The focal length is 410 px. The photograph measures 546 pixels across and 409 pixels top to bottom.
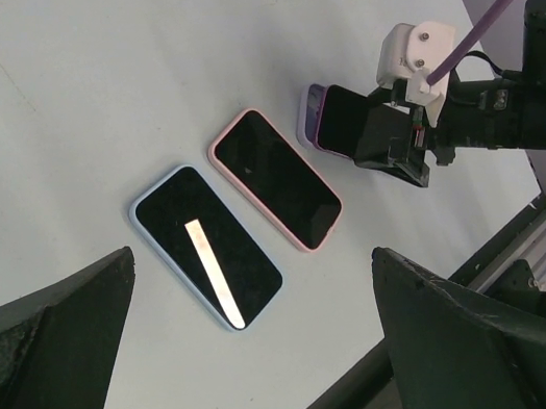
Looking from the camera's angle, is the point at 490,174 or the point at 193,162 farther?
the point at 490,174

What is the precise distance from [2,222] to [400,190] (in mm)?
422

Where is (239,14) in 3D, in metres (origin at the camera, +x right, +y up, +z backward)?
(-0.036, 0.202, -0.430)

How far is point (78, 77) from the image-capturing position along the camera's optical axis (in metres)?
0.333

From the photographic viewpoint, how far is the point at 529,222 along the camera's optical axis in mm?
673

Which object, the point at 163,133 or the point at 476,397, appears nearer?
the point at 476,397

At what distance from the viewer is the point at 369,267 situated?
18.29 inches

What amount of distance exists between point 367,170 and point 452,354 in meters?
0.411

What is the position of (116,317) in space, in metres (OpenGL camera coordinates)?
(-0.051, -0.037, -0.129)

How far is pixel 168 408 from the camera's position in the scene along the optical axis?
0.325m

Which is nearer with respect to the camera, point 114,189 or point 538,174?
point 114,189

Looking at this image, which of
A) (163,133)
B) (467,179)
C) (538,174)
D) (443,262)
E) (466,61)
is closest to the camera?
(163,133)

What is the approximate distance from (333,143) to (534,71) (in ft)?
0.641

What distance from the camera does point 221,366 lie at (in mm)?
355

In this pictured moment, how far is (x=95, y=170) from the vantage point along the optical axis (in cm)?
32.7

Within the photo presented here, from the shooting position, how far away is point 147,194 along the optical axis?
1.117 ft

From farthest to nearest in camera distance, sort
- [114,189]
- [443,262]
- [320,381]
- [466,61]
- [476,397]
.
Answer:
[466,61]
[443,262]
[320,381]
[114,189]
[476,397]

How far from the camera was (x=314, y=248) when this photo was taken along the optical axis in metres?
0.416

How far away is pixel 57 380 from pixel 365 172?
1.419 feet

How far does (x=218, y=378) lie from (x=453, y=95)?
12.51 inches

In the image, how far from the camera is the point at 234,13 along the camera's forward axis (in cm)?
42.7

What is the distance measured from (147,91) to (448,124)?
26.6 cm

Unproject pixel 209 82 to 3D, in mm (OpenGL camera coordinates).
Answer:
(-62, 119, -398)
